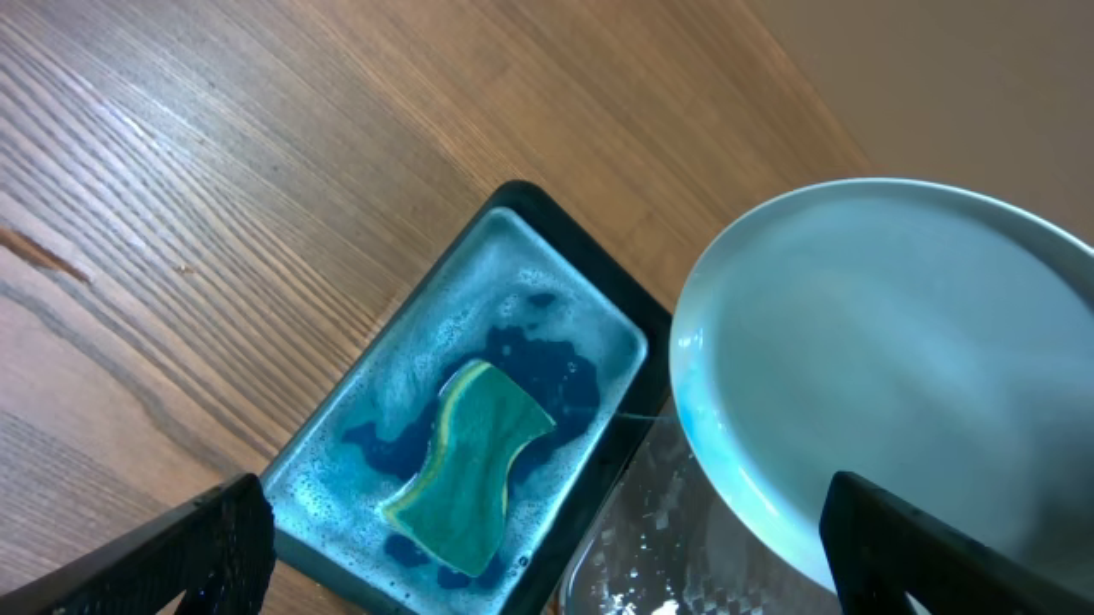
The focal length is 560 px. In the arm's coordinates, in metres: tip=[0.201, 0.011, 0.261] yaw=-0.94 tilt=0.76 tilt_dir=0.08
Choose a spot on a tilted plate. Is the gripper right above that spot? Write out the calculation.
Tilted plate: at (925, 376)
Going straight down, the gripper lands at: (345, 428)
Offset right in the picture ~ 0.182 m
Offset up in the picture ~ 0.028 m
Picture right, in the arm's axes = (cos(yaw), sin(yaw)) = (cos(-0.94), sin(-0.94)) = (0.590, -0.808)
Picture up, in the arm's axes = (-sin(yaw), cos(yaw)) = (0.808, 0.590)
Move = offset right * picture right + offset up * picture up = 0.182 * (0.590, -0.808) + 0.028 * (0.808, 0.590) = (0.130, -0.131) m
New position = tip + move = (0.201, 0.011) + (0.130, -0.131) = (0.331, -0.120) m
Length of the move = sqrt(0.130**2 + (-0.131)**2) = 0.185 m
Lined up (within 0.02 m)? 0.185 >= 0.02, so no
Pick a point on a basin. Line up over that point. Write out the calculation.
Basin: at (370, 393)
Going straight down, the gripper lands at: (345, 428)
Offset right in the picture ~ 0.013 m
Offset up in the picture ~ 0.021 m
Picture right, in the arm's axes = (cos(yaw), sin(yaw)) = (cos(-0.94), sin(-0.94)) = (0.590, -0.808)
Picture up, in the arm's axes = (-sin(yaw), cos(yaw)) = (0.808, 0.590)
Move = offset right * picture right + offset up * picture up = 0.013 * (0.590, -0.808) + 0.021 * (0.808, 0.590) = (0.025, 0.002) m
New position = tip + move = (0.201, 0.011) + (0.025, 0.002) = (0.226, 0.013) m
Length of the move = sqrt(0.025**2 + 0.002**2) = 0.025 m
Already lined up (within 0.02 m)? 0.025 >= 0.02, so no
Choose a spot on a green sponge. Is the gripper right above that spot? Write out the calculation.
Green sponge: at (465, 470)
Going straight down, the gripper lands at: (345, 428)
Offset right in the picture ~ 0.077 m
Offset up in the picture ~ -0.028 m
Picture right, in the arm's axes = (cos(yaw), sin(yaw)) = (cos(-0.94), sin(-0.94)) = (0.590, -0.808)
Picture up, in the arm's axes = (-sin(yaw), cos(yaw)) = (0.808, 0.590)
Move = offset right * picture right + offset up * picture up = 0.077 * (0.590, -0.808) + (-0.028) * (0.808, 0.590) = (0.023, -0.079) m
New position = tip + move = (0.201, 0.011) + (0.023, -0.079) = (0.224, -0.068) m
Length of the move = sqrt(0.023**2 + (-0.079)**2) = 0.082 m
Lined up (within 0.02 m)? 0.082 >= 0.02, so no
